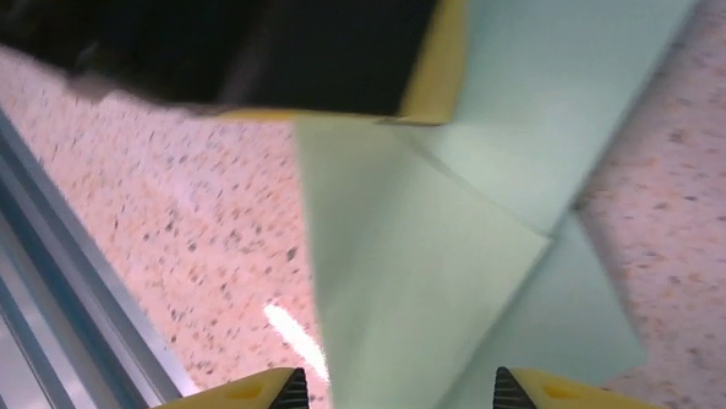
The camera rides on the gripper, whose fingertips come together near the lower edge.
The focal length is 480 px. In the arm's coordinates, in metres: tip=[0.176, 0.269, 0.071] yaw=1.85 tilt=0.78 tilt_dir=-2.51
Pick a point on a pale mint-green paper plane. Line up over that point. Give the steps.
Pale mint-green paper plane: pixel (458, 270)
Spot straight below the gripper: (463, 374)
Error right in the image: about 0.002 m
Error up in the image: about 0.031 m
Image right, in the arm's axes = (cos(yaw), sin(yaw)) = (cos(1.85), sin(1.85)) = (-0.276, 0.961)
Image up, in the arm's axes = (-sin(yaw), cos(yaw)) = (-0.961, -0.276)
Move = error right * image right + error up * image up = 0.002 * (-0.276, 0.961) + 0.031 * (-0.961, -0.276) = (-0.030, -0.007) m
Goal = tip + move = (0.176, 0.269) + (-0.030, -0.007) = (0.146, 0.262) m
Length of the move = sqrt((-0.030)^2 + (-0.007)^2) = 0.031 m
Lined up before moving (within 0.02 m)? 0.031 >= 0.02, so no
